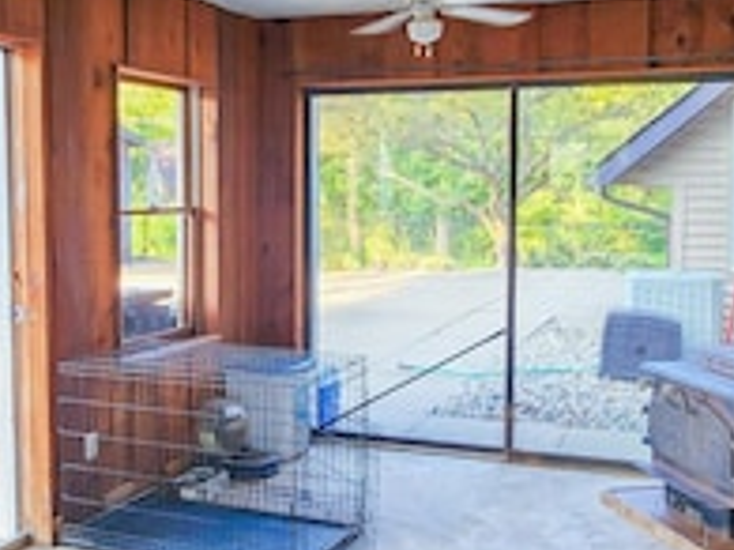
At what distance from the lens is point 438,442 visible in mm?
5518

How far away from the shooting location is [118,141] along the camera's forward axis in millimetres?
4401

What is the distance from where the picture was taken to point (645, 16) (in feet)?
15.6

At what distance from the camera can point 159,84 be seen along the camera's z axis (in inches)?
189

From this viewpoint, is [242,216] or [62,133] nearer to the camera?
[62,133]

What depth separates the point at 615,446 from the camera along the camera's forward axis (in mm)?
5301

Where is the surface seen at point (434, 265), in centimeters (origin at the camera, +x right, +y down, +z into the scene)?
(39, -6, 567)

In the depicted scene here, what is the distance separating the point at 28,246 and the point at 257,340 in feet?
6.30

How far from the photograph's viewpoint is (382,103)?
5527mm

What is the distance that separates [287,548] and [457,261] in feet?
7.12

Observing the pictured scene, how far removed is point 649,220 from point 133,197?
2.71 metres

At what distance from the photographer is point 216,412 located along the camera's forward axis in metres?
4.75

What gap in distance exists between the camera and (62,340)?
401cm

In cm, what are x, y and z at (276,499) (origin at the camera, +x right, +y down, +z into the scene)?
(-43, 105, 456)

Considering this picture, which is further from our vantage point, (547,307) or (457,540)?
(547,307)

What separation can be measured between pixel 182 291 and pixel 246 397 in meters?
0.71

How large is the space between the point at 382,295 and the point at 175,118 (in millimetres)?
1653

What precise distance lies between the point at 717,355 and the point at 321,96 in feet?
8.72

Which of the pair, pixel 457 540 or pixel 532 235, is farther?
pixel 532 235

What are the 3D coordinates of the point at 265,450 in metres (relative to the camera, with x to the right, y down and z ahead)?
(-0.51, 0.87, 4.82)

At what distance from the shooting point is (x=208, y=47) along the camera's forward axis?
5.00m
